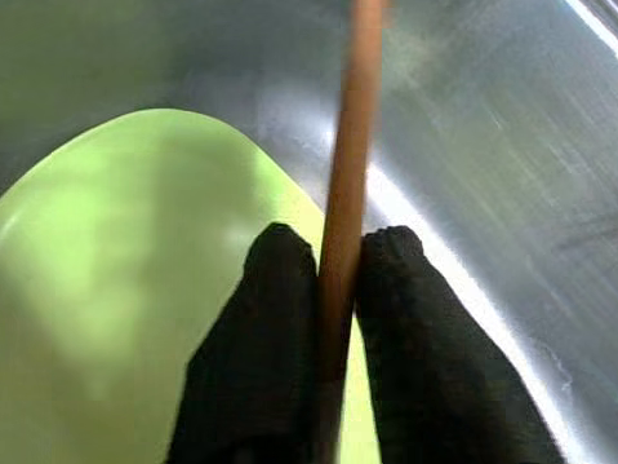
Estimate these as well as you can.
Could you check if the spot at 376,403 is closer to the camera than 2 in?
no
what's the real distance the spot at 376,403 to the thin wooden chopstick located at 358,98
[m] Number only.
0.054
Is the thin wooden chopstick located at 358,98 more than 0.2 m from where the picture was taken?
no
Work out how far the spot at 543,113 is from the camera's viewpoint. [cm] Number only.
28.7
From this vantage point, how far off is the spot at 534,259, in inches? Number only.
12.9
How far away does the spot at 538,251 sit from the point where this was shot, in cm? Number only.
32.4
